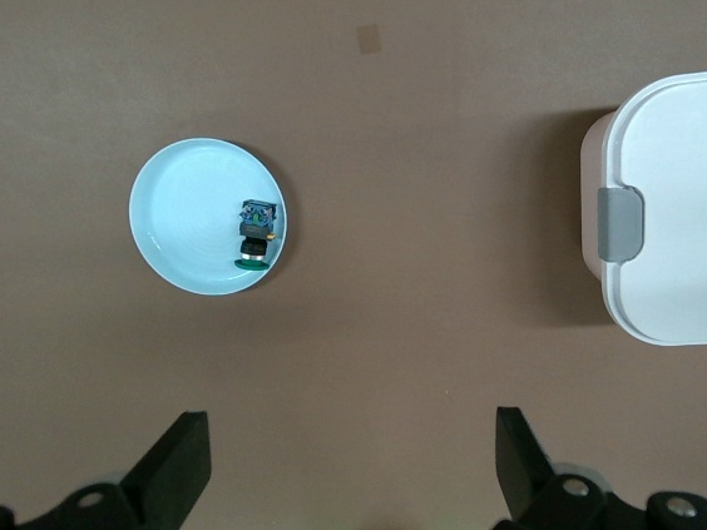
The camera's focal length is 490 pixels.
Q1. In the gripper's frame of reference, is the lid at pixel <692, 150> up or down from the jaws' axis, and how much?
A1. 0.111 m up

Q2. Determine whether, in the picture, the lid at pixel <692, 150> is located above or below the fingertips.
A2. above

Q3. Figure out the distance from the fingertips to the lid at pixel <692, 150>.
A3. 0.377 m

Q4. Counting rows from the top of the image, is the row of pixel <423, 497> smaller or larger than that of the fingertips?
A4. larger

